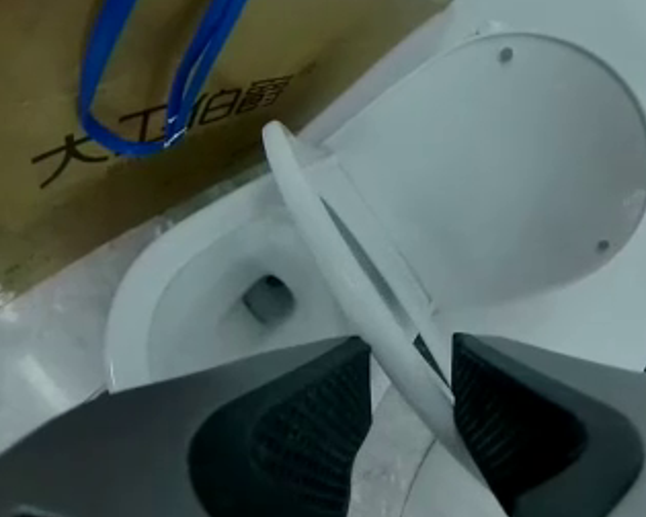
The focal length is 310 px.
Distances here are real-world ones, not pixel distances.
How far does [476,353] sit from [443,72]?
0.340 metres

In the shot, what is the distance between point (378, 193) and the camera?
0.460 metres

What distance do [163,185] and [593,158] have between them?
2.118ft

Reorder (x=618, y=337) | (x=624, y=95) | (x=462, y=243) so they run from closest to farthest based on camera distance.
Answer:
(x=624, y=95), (x=462, y=243), (x=618, y=337)

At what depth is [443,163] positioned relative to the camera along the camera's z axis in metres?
0.368

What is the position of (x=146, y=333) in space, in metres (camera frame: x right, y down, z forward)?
(-0.185, 0.082, 0.329)

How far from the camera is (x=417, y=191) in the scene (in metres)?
0.417

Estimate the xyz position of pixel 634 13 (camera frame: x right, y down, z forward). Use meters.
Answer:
(0.475, -0.374, 0.224)

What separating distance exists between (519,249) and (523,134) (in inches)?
6.43

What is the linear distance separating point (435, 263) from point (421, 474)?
82.0 centimetres

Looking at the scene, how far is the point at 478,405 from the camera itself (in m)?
0.084

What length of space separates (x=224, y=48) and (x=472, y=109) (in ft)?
0.926

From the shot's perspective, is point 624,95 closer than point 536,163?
Yes

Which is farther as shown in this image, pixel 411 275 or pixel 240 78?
pixel 411 275

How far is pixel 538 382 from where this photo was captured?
5.9 cm

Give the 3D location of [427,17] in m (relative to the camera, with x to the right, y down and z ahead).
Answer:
(0.169, -0.433, 0.428)

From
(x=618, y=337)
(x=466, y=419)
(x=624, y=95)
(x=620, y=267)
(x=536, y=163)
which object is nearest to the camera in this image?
(x=466, y=419)

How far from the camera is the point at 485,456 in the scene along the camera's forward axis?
0.266 feet

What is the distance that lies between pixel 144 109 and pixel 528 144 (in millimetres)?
426

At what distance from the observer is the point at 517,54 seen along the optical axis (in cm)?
24.2

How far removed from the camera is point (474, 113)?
30.8 cm

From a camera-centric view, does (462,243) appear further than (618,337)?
No

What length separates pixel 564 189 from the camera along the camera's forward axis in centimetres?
29.3
